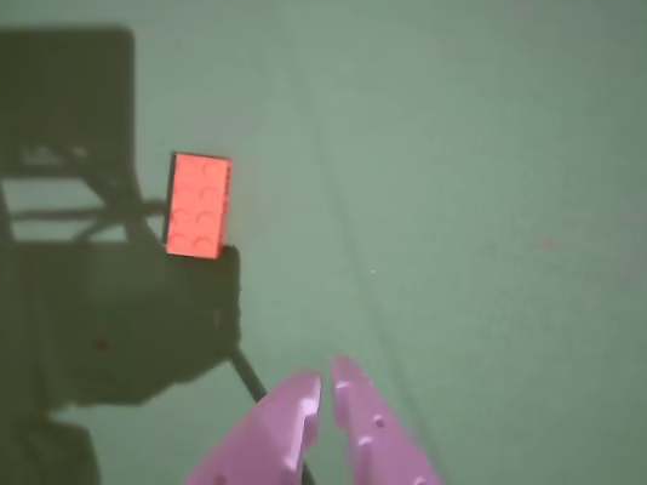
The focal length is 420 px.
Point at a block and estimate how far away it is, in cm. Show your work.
Location: (201, 178)
Opposite edges: (193, 256), (203, 157)
Apparent size = sqrt((203 - 193)^2 + (256 - 157)^2) = 100 px
Physical size: about 3.5 cm
Depth = focal length * physical size / apparent size = 420 * 3.5 / 100 = 14.7 cm
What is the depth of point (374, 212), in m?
0.15
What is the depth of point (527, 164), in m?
0.14
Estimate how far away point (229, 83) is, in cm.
15.5
